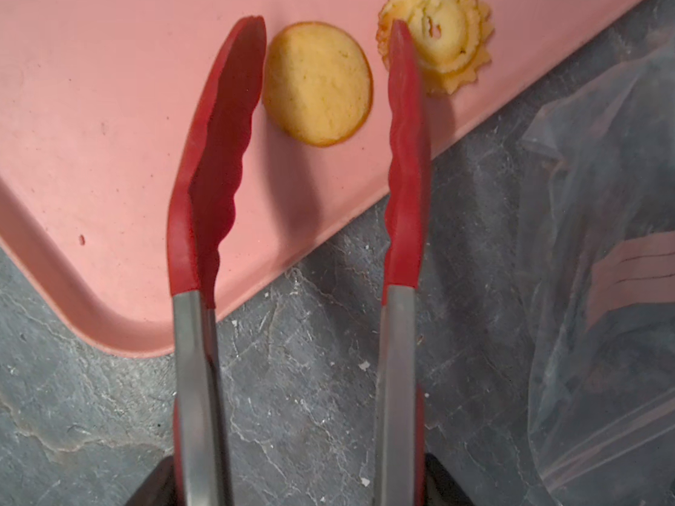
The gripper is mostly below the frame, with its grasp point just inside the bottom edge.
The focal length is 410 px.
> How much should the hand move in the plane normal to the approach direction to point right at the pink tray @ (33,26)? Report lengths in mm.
left: 96 mm, up: 91 mm
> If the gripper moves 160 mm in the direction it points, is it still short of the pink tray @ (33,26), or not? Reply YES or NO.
NO
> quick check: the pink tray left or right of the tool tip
left
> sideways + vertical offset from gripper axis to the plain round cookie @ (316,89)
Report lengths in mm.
right: 4 mm, up: 72 mm
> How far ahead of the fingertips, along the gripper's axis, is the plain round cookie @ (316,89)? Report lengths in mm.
around 97 mm
